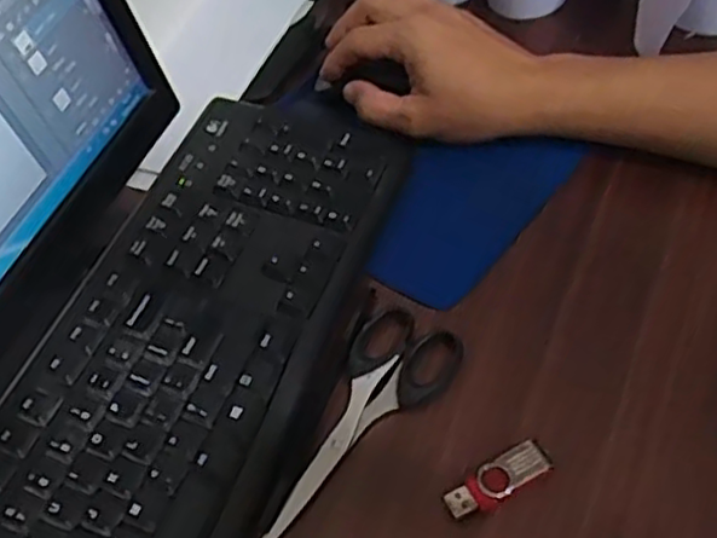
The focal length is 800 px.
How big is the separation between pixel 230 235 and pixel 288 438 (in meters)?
0.13

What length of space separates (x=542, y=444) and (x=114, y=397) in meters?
0.22

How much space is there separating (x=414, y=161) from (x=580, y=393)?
0.18 metres

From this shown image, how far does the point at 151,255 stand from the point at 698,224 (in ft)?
1.04

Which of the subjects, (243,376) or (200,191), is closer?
(243,376)

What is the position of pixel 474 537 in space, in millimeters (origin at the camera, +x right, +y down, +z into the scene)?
(53, 124, 368)

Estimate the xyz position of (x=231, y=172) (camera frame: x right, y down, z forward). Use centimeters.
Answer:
(-8.1, -6.1, 50.7)

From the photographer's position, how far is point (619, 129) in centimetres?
48.3

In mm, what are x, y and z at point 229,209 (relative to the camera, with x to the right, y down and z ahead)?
(-79, -36, 489)

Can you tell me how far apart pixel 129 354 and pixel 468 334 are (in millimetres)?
186

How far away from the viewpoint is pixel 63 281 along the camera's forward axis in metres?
0.50

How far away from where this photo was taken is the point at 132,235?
486mm

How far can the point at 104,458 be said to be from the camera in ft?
1.32

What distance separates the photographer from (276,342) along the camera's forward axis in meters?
0.43

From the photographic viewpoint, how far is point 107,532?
0.38 meters

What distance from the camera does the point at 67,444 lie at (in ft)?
1.33

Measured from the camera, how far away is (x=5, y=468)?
403 mm

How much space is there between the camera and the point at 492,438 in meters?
0.39

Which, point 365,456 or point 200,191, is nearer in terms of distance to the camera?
point 365,456

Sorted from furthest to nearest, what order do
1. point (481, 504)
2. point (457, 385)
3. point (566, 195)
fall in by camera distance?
point (566, 195) → point (457, 385) → point (481, 504)

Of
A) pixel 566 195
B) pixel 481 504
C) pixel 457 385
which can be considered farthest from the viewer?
pixel 566 195

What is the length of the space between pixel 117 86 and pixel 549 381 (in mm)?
281

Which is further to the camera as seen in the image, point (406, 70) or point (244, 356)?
point (406, 70)
